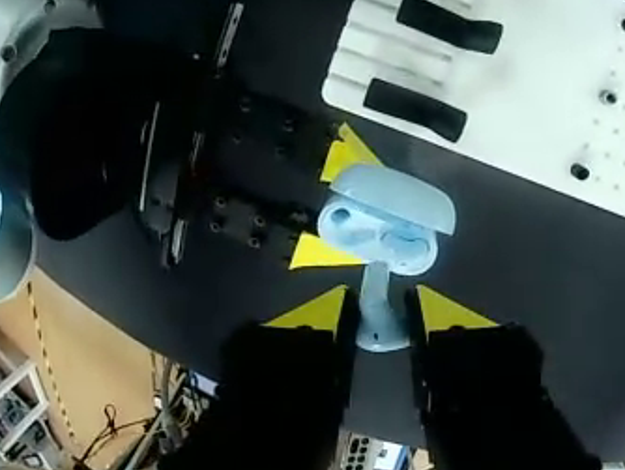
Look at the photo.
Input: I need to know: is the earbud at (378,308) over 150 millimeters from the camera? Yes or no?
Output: No
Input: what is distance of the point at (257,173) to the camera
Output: Close to 312 millimeters.
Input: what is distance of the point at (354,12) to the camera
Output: Maybe 239 millimeters.
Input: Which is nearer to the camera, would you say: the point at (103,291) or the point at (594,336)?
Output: The point at (594,336) is in front.
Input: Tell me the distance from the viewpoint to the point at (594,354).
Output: The camera is 304 millimeters from the point at (594,354).
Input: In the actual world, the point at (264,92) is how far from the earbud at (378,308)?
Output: Roughly 228 millimeters in a straight line.
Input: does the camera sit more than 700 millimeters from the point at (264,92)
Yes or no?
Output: No
